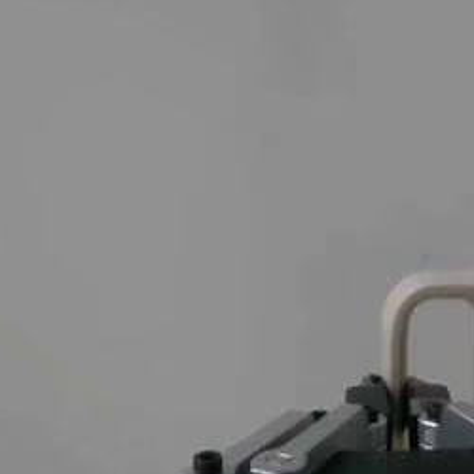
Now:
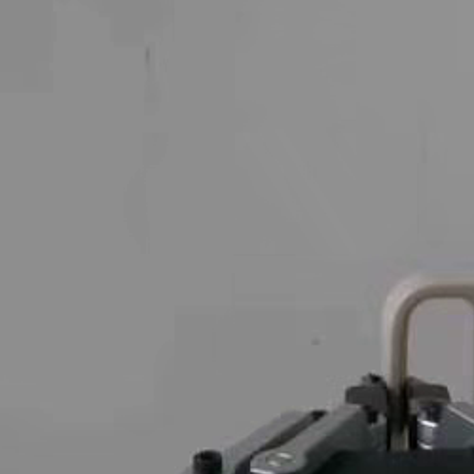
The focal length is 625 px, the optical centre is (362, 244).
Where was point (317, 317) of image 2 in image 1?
[433, 226]
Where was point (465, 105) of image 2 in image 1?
out of view
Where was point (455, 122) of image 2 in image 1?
out of view
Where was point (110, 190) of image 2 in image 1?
[243, 78]
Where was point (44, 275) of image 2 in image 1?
[168, 157]
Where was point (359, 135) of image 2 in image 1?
out of view
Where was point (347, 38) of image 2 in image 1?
out of view
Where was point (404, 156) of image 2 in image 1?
out of view
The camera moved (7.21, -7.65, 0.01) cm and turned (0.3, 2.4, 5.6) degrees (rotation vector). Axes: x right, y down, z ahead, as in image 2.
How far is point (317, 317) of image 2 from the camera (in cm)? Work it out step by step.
Same point in image 1: (433, 226)
Lens distortion: small
Without the rotation = (433, 226) rotated by (-0.3, -2.4, -5.6) degrees = (405, 224)
Shift in y = 224 - 317 = -93 px
Pixels from centre = 224 - 244 = -20 px
Depth = (focal length * move down - pixels from centre * move ahead) / shift = (625 * (-7.65) - (-20) * 0.01) / (-93) = (-4781.25 - (-0.2)) / (-93) = -4781.05 / (-93) = 51.4 cm
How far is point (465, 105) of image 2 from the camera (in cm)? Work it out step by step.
Same point in image 1: out of view, so can't triangulate
Depth ≈ 49.8 cm
